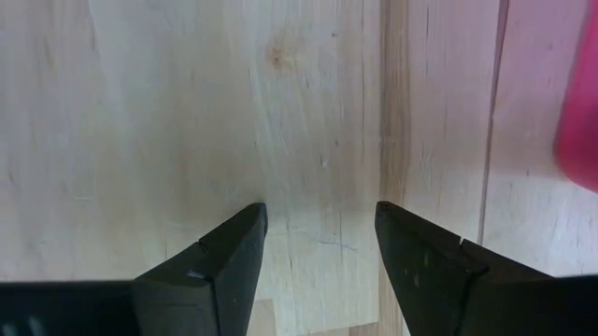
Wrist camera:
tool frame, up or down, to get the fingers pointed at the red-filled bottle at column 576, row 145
The gripper should go up.
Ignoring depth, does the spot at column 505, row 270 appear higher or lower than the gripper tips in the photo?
The spot at column 505, row 270 is lower in the photo.
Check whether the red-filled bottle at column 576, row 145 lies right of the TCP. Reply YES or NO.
YES.
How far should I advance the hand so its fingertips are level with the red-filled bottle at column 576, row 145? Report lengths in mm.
Looks like 15 millimeters.
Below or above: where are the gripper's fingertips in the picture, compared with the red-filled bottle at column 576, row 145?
In the picture, the gripper's fingertips are below the red-filled bottle at column 576, row 145.
